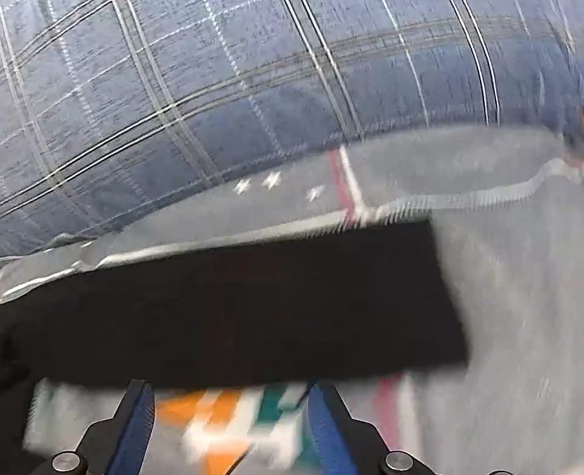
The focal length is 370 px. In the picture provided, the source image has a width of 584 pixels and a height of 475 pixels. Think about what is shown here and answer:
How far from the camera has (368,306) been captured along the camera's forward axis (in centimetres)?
20.2

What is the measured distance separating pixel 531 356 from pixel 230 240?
8.83 inches

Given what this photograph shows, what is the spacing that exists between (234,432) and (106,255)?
238 millimetres

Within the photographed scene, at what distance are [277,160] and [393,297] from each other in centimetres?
22.1

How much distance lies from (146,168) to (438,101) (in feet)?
1.041

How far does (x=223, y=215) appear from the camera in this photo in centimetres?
32.1

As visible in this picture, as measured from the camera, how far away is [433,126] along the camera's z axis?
0.342 meters

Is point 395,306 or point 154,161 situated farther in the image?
point 154,161

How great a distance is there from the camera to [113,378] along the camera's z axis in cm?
20.6

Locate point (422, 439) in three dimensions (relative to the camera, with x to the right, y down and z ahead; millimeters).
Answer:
(62, 85, 139)

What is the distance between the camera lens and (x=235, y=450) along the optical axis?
159 millimetres

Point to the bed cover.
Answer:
(555,320)

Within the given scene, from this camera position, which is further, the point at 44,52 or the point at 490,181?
the point at 44,52

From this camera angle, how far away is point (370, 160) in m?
0.320

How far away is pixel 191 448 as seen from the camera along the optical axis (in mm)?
163

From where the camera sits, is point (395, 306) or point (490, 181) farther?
point (490, 181)

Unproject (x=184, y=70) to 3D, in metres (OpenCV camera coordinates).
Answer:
(-0.099, -0.170, 0.333)

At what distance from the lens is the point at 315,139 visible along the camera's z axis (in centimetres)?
36.9
